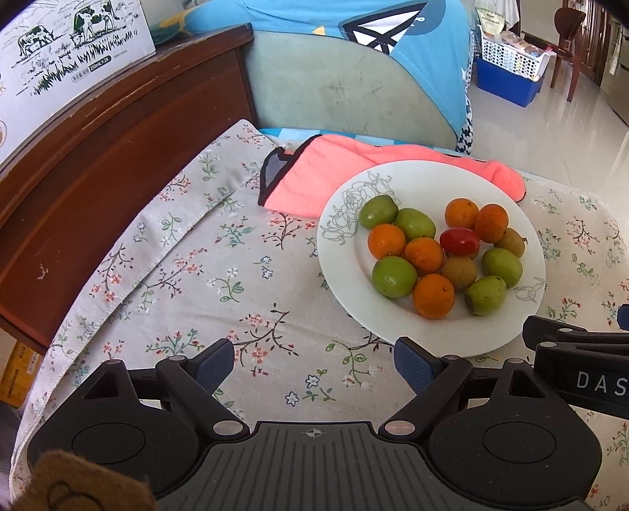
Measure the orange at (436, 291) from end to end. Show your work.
Physical size ≈ 3.1 cm
Edges: (421, 316), (445, 277)
Apparent size = √((445 - 421)² + (316 - 277)²) = 46 px
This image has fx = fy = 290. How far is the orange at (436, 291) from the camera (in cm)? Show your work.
Distance from the camera = focal length × physical size / apparent size = 290 × 3.1 / 46 = 19.5 cm
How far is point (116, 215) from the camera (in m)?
0.25
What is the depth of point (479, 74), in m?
1.20
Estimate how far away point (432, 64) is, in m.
0.27
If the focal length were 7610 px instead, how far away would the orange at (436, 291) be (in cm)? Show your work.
Distance from the camera = focal length × physical size / apparent size = 7610 × 3.1 / 46 = 512.8 cm
